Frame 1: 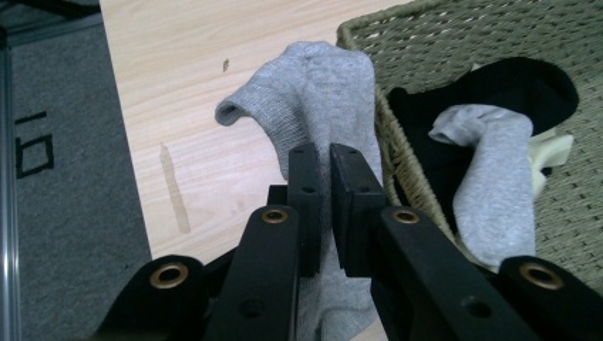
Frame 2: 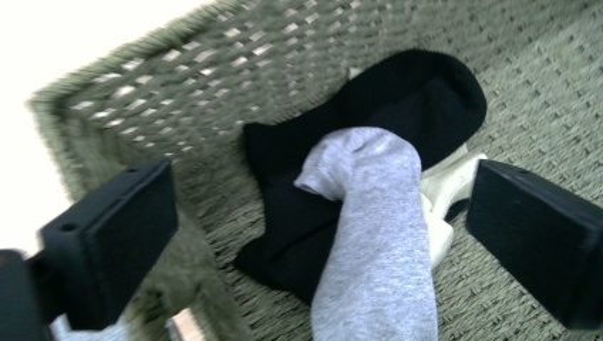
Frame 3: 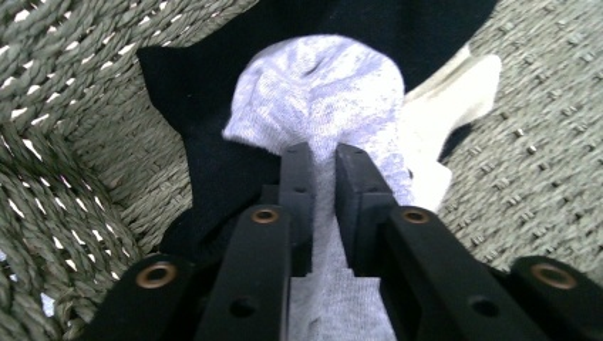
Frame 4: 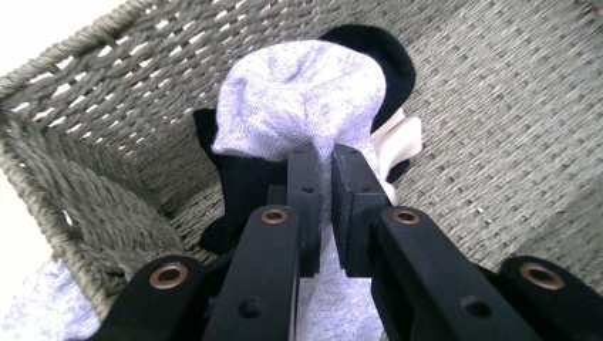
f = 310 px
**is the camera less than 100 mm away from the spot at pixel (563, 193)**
no

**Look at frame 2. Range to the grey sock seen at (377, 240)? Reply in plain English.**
Estimated at 155 mm.

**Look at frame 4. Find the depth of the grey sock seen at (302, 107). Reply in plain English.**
130 mm or so.

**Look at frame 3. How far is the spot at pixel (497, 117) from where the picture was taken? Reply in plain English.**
Its depth is about 153 mm.

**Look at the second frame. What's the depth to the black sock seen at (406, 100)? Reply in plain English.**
Roughly 204 mm from the viewpoint.

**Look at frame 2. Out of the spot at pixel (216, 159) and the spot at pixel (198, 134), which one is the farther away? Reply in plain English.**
Looks like the spot at pixel (216, 159).

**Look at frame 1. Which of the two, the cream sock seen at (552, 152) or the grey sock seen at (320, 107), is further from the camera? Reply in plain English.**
The more distant is the cream sock.

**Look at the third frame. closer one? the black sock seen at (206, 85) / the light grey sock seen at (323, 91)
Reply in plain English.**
Closer: the light grey sock

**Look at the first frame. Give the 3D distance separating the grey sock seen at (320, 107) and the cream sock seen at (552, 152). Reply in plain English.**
234 mm or so.

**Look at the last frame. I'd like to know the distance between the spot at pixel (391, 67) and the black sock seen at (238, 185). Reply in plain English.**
I'd say 128 mm.

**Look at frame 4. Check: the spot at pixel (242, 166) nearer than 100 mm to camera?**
no

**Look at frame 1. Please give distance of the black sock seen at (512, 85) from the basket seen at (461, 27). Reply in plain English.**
Just about 93 mm.

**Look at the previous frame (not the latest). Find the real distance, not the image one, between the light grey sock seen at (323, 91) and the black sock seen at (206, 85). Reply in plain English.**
Close to 66 mm.

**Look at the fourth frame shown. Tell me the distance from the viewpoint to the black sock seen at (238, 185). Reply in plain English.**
I'd say 203 mm.

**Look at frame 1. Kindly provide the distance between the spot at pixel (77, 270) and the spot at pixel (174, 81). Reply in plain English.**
About 852 mm.

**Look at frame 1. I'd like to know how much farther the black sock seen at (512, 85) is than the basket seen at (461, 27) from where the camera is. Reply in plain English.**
About 49 mm further away.

